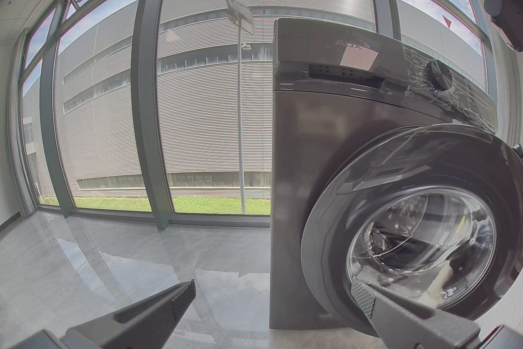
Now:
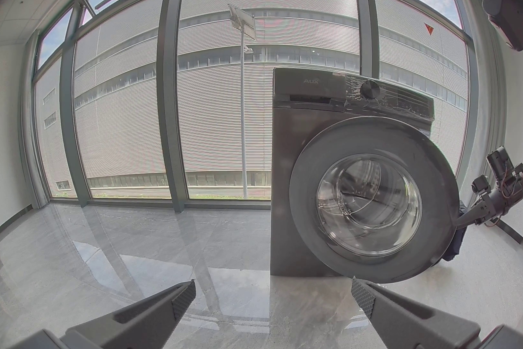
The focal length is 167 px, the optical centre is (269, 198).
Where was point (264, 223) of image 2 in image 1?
[263, 248]
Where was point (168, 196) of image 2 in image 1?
[150, 210]
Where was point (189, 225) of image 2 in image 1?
[173, 248]
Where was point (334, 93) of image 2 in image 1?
[389, 71]
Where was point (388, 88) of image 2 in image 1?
[457, 78]
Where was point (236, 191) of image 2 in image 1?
[229, 205]
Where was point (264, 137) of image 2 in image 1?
[263, 138]
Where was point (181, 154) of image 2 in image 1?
[163, 162]
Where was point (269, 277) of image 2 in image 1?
[268, 329]
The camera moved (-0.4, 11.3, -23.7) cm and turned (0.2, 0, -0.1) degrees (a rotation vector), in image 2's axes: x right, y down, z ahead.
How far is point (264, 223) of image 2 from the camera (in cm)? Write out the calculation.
Same point in image 1: (263, 248)
Lens distortion: small
With the camera's turn undone = (263, 248) rotated by (-0.2, 0, 0.1) degrees = (263, 249)
Shift in y = 249 - 223 = 26 px
Pixels from centre = 249 - 198 = 51 px
Depth = (focal length * move down - pixels from centre * move ahead) / shift = (167 * 11.3 - 51 * (-23.7)) / 26 = (1887.1 - (-1208.7)) / 26 = 3095.8 / 26 = 119.1 cm
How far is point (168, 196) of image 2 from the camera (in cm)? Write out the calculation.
Same point in image 1: (150, 210)
Lens distortion: too large to triangulate
Estimated depth ~ 143.7 cm
